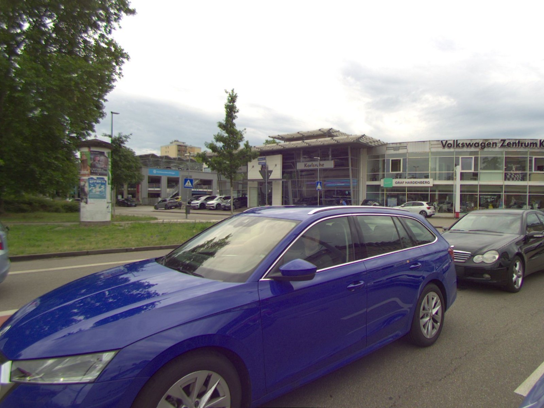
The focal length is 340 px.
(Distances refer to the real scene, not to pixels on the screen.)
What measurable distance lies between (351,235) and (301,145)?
3313 cm

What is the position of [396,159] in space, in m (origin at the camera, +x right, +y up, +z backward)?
(14.25, 4.91, -37.81)

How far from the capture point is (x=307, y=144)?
36057 mm

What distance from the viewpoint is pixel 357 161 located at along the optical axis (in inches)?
1448

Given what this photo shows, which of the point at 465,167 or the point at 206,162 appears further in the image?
the point at 465,167

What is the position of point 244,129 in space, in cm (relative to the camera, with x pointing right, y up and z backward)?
(-136, 364, -1708)

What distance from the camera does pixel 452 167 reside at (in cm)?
3571

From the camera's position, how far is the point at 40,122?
77.2 ft

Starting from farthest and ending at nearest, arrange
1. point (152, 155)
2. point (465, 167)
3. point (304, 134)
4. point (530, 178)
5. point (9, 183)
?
point (152, 155) → point (304, 134) → point (465, 167) → point (530, 178) → point (9, 183)

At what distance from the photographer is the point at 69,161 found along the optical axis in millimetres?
26070

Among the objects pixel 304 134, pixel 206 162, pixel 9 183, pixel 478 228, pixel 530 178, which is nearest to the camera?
pixel 478 228

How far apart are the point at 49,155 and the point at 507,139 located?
37.6 metres

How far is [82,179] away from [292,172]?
27.7 meters

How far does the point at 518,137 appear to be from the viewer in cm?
3025

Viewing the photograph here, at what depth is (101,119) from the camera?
89.7 ft

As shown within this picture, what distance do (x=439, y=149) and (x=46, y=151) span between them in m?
33.0

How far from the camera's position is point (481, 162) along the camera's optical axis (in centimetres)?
3402

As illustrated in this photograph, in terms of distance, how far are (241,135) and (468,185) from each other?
26.5 meters

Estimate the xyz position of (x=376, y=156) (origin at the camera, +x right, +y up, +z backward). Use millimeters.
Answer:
(11836, 5156, -37352)

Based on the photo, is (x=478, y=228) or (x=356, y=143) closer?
(x=478, y=228)

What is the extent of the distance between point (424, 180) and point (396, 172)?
4139 mm

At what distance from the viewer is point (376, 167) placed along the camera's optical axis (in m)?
37.4

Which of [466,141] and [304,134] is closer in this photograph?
[466,141]
